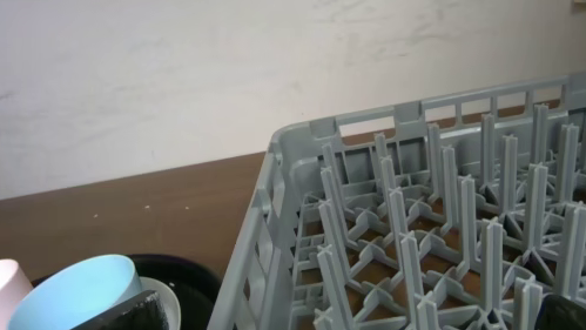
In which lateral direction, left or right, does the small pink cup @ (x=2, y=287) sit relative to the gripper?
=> left
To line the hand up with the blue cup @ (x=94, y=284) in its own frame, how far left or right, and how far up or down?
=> 191 millimetres left; 125 millimetres down
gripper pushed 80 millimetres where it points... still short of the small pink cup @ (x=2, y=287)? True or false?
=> true
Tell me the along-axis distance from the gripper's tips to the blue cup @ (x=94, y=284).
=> 152 millimetres
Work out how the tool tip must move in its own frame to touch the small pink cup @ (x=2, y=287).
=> 245 millimetres left; 115 millimetres down; 138 millimetres forward
